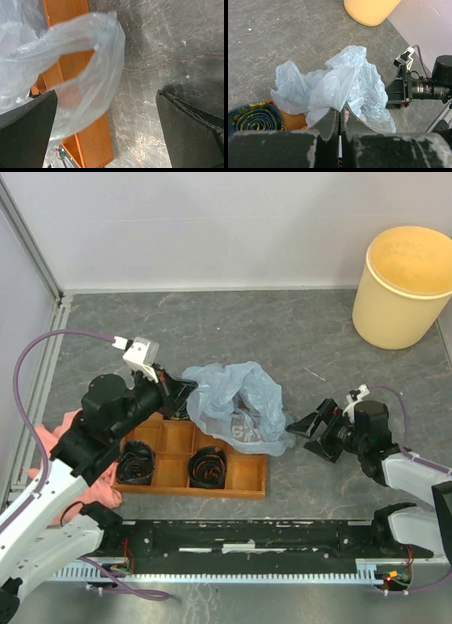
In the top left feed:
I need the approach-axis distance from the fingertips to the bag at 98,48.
About 0.035 m
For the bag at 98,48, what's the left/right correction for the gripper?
0.007 m to the left
